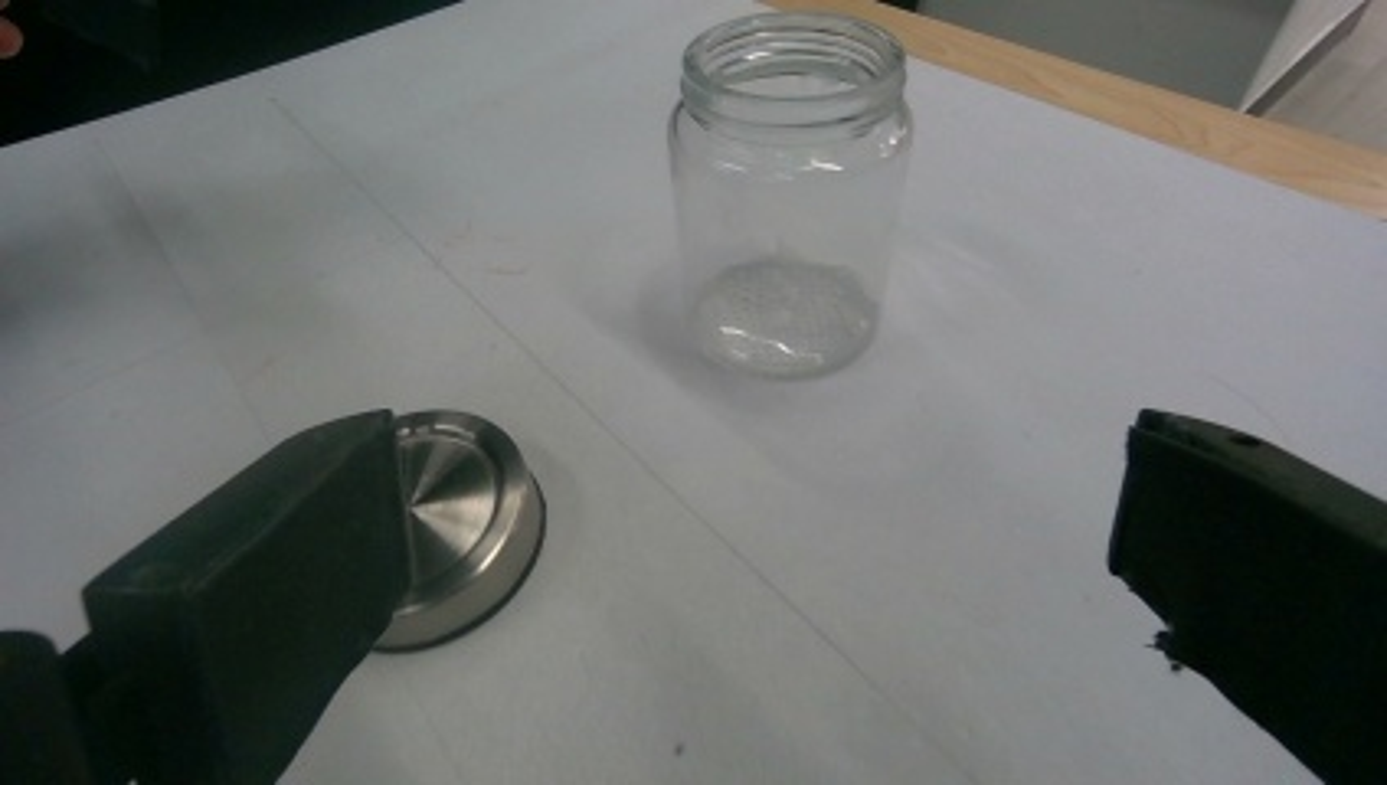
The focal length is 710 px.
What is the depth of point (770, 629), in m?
0.196
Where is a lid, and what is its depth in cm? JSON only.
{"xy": [449, 521], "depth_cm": 20.5}
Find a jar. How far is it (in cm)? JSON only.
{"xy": [790, 194], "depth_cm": 21.1}
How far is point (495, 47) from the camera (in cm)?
46.2
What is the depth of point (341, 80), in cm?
44.1
